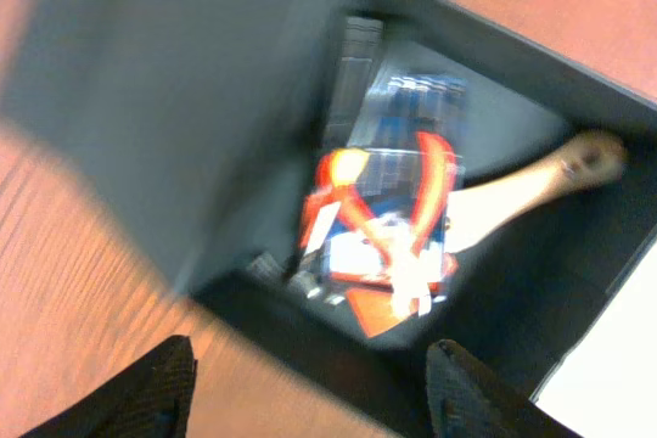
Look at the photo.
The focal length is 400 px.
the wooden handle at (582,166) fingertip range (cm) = 21.0
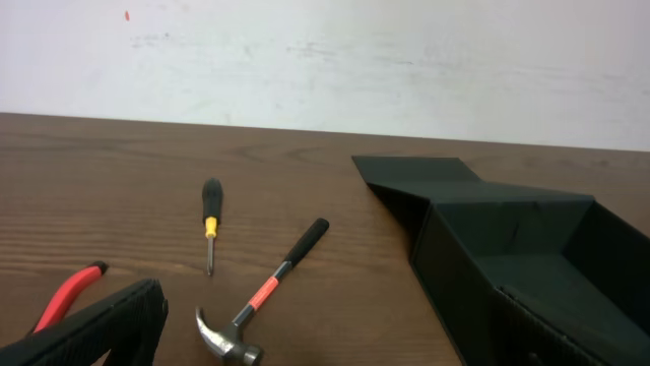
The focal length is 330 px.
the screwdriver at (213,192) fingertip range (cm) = 33.2
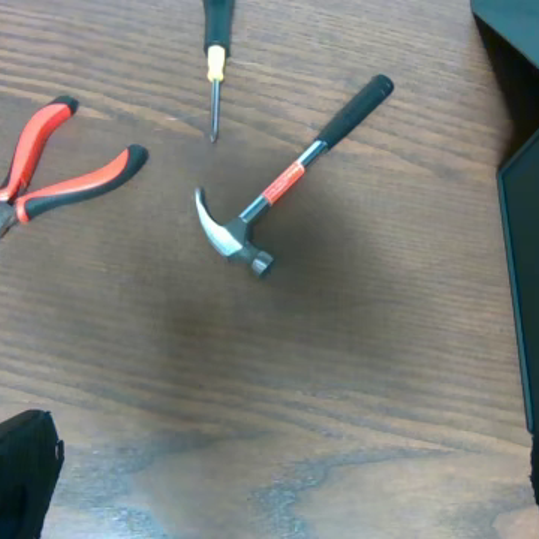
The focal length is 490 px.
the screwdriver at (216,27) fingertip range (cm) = 33.2
